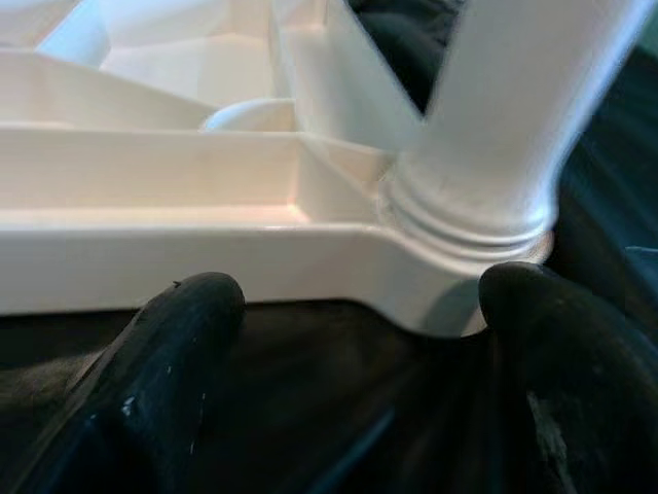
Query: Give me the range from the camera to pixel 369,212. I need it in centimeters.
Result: 13.1 cm.
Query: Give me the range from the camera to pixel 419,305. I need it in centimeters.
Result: 12.7 cm.
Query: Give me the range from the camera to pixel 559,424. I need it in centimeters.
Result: 7.0 cm.
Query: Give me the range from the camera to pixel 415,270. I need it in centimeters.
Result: 12.0 cm.
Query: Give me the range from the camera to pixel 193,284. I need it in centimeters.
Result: 8.7 cm.
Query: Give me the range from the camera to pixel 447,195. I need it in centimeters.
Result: 10.8 cm.
